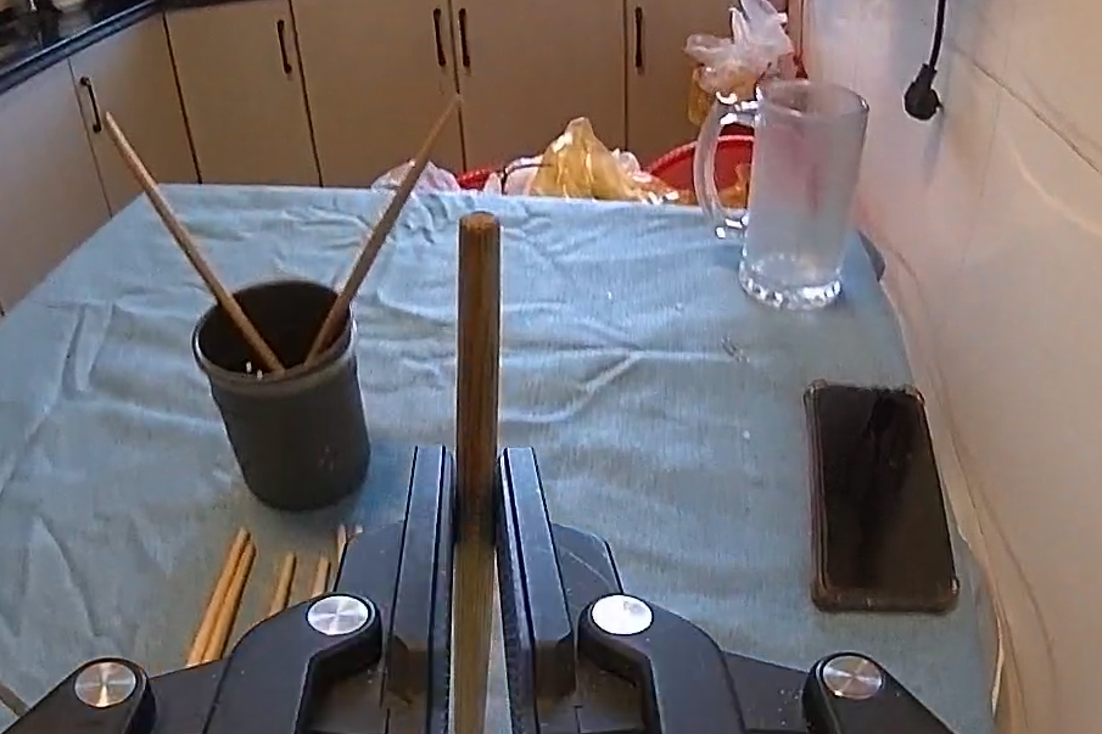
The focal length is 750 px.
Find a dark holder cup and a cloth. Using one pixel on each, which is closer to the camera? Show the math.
Dark holder cup: pixel (295, 430), depth ~ 35.4 cm
Cloth: pixel (65, 500), depth ~ 39.1 cm
Depths: 35.4 < 39.1
Answer: dark holder cup
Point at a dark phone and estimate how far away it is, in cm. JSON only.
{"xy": [884, 550], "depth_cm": 31.5}
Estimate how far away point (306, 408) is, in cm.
35.0
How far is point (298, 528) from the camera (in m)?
0.375
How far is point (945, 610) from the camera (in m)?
0.284
